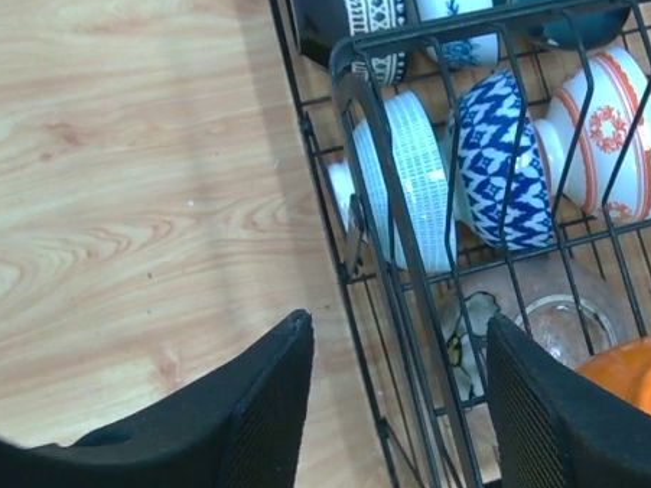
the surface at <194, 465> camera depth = 68mm
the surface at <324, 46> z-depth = 383mm
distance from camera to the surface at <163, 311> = 433mm
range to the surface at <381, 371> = 425mm
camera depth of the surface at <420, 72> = 442mm
